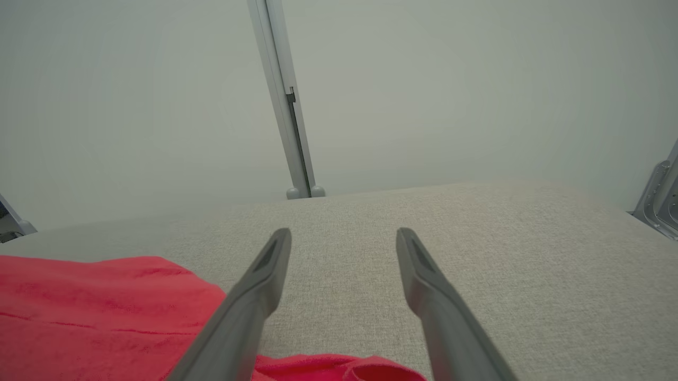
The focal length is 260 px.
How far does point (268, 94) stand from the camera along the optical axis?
2.092 ft

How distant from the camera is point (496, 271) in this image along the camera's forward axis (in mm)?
238

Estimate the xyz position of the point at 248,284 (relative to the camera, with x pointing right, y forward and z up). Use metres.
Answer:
(-0.027, 0.078, -0.022)

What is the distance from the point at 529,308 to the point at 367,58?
57.4 cm

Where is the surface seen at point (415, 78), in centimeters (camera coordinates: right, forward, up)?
(17.9, 60.0, 30.9)

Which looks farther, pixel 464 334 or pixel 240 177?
pixel 240 177

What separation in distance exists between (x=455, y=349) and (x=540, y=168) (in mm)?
836

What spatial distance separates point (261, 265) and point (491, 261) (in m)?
0.242

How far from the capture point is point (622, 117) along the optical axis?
0.611 m

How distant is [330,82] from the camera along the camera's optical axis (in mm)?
613

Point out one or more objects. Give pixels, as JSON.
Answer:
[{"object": "garment", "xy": [80, 307]}]

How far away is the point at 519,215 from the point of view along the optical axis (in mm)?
313

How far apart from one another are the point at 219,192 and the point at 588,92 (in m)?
0.996

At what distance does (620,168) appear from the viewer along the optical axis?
2.228 feet

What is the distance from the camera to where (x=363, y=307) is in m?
0.219

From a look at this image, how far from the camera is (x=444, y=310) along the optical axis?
6.9 cm

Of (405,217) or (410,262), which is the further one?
(405,217)

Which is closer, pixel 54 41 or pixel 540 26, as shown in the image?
pixel 540 26
